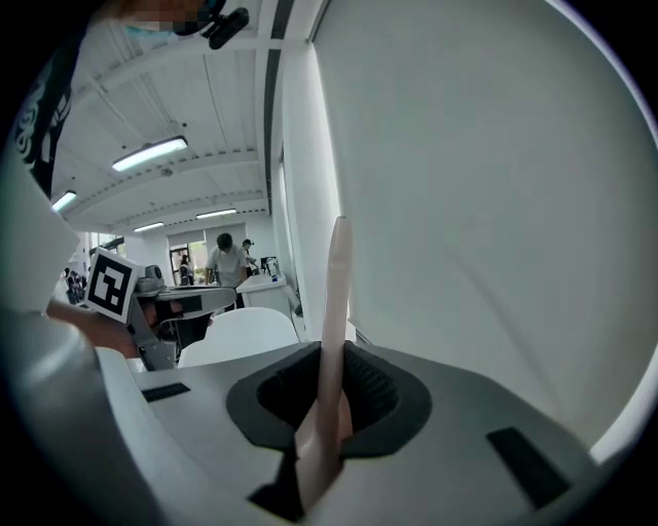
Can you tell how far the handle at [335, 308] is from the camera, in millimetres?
102

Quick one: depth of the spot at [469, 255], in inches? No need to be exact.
8

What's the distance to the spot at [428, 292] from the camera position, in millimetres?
296

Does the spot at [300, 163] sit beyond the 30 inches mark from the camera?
No

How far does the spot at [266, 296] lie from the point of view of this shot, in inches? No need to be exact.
68

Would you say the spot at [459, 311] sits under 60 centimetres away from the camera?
Yes

